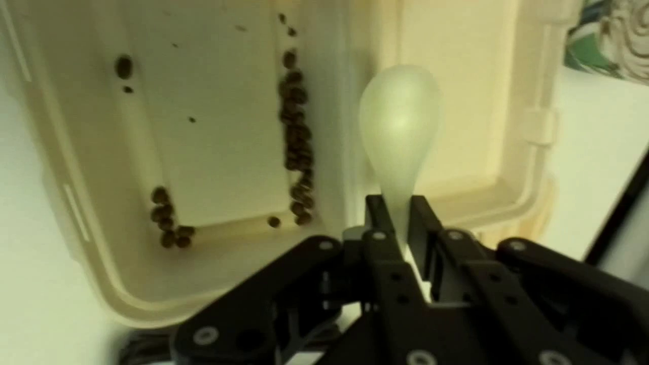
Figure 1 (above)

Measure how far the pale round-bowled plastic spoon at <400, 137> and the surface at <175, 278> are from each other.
About 18.1 centimeters
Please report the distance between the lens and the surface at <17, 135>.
About 21.1 centimeters
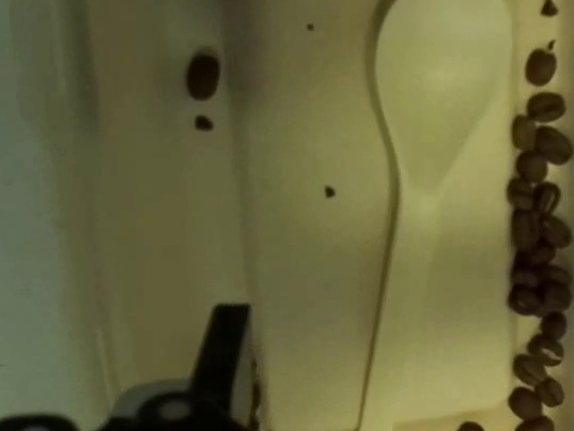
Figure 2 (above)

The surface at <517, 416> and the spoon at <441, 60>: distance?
About 12.1 centimeters
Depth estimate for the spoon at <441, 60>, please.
About 21.3 centimeters
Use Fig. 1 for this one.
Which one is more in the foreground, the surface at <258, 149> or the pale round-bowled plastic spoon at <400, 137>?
The pale round-bowled plastic spoon at <400, 137>
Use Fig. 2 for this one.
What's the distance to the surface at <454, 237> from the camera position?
About 23.3 centimeters
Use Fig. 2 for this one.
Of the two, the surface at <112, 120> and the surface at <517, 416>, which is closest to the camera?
The surface at <112, 120>
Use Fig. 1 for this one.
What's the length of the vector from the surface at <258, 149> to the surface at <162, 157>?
About 6.1 centimeters
